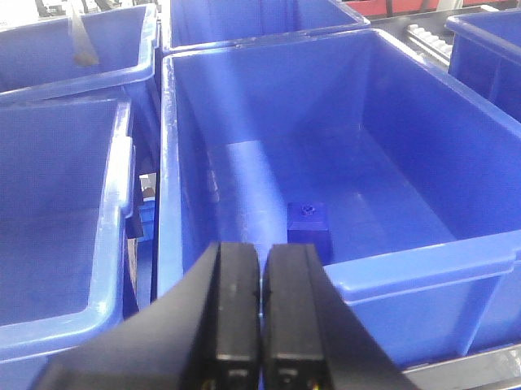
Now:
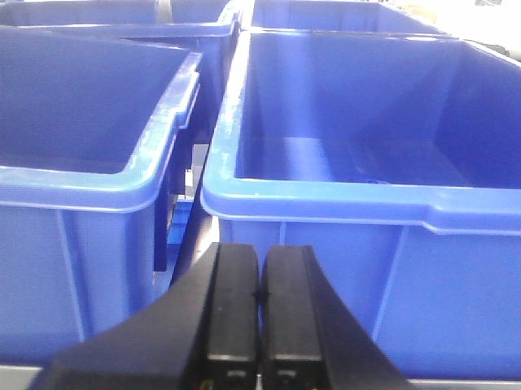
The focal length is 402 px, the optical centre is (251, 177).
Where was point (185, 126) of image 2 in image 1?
[130, 214]
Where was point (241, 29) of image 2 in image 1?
[163, 54]
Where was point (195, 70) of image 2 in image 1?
[127, 133]
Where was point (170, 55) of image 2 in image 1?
[98, 108]
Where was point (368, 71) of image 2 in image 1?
[292, 73]
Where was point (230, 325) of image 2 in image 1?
on the gripper
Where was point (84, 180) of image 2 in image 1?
[54, 328]
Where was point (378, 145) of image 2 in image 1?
[314, 137]
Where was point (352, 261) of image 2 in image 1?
hidden
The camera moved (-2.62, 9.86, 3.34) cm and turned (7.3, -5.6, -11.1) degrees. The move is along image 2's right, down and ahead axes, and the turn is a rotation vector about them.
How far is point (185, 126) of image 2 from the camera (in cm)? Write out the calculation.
Same point in image 1: (130, 214)
Lens distortion: small
With the camera's turn undone = (130, 214) rotated by (-7.3, 5.6, 11.1) degrees = (160, 244)
Disparity in y = 244 - 126 = 118 px
Pixels from centre = 244 - 177 = 67 px
Depth = (focal length × move down - pixels from centre × move ahead) / disparity = (402 × 9.86 - 67 × 3.34) / 118 = (3963.72 - 223.78) / 118 = 3739.94 / 118 = 31.7 cm
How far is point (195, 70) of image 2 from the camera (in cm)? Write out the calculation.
Same point in image 1: (127, 133)
Lens distortion: small
With the camera's turn undone = (127, 133) rotated by (-7.3, 5.6, 11.1) degrees = (175, 166)
Disparity in y = 166 - 70 = 96 px
Pixels from centre = 166 - 177 = -11 px
Depth = (focal length × move down - pixels from centre × move ahead) / disparity = (402 × 9.86 - (-11) × 3.34) / 96 = (3963.72 - (-36.74)) / 96 = 4000.46 / 96 = 41.7 cm
